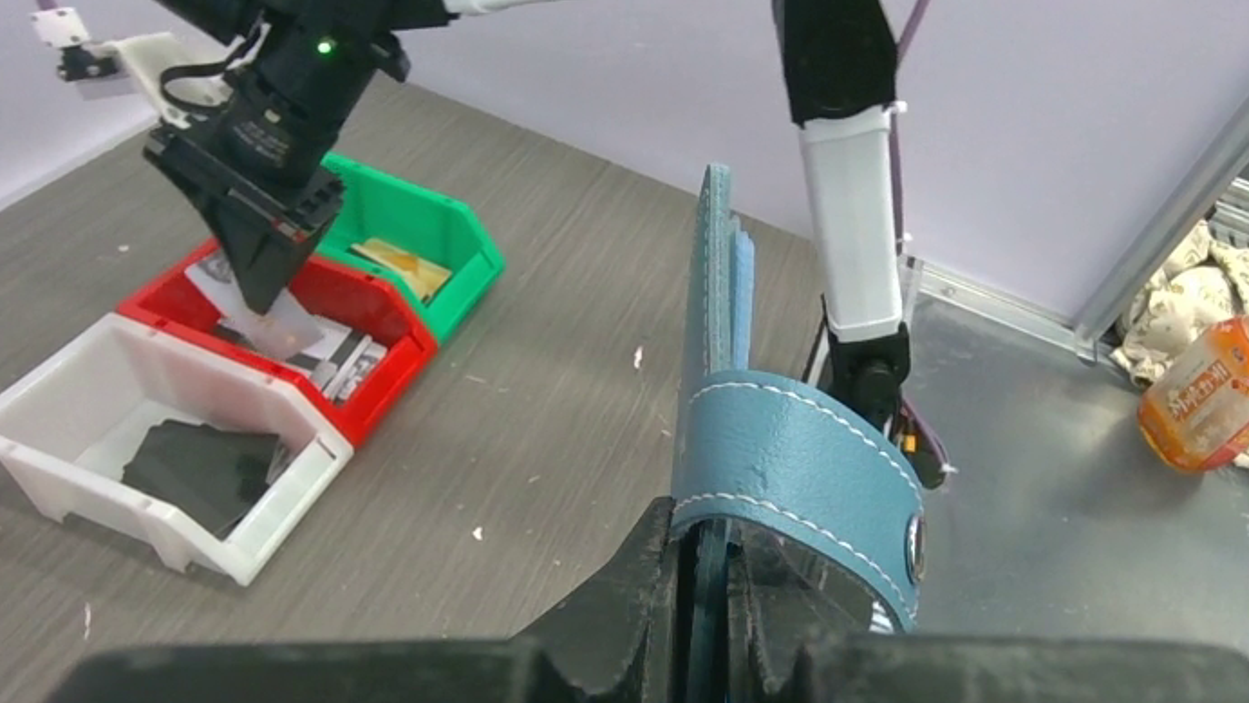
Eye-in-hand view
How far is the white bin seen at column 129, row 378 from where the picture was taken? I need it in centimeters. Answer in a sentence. Relative to the camera, the white bin seen at column 129, row 378 sits at a depth of 56.0 cm.
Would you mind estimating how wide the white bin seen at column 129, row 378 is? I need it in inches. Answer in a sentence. To fit around the white bin seen at column 129, row 378, the fingers should spread 5.1 in.
